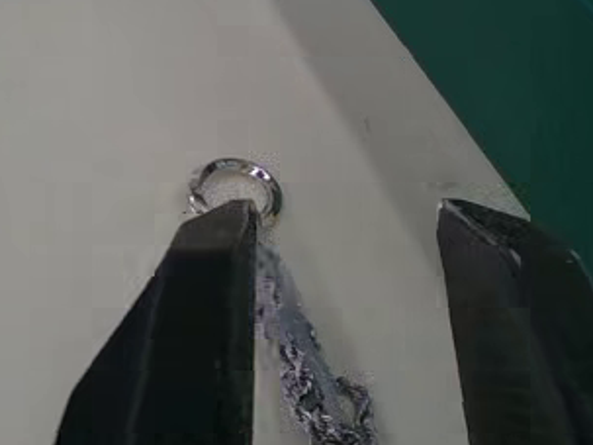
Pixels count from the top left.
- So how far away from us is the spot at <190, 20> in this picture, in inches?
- 8.1 inches
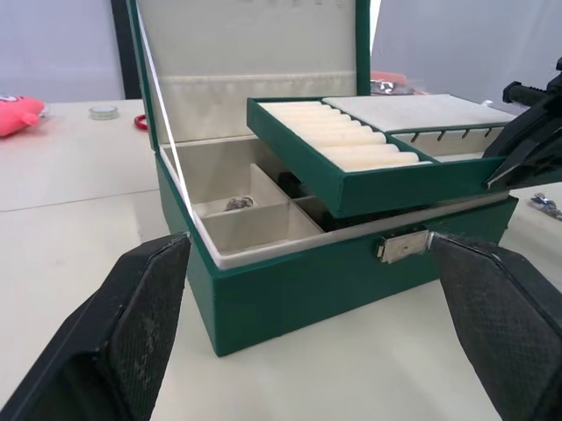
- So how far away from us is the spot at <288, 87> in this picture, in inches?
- 13.7 inches
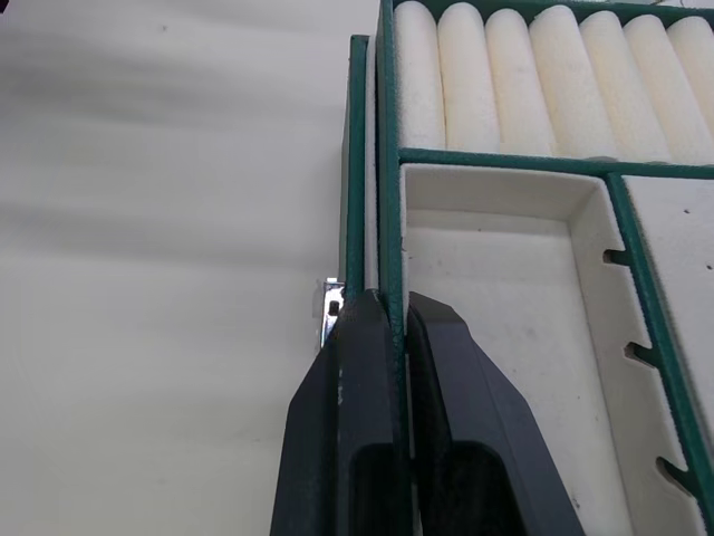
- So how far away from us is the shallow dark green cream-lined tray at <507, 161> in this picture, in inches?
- 4.4 inches
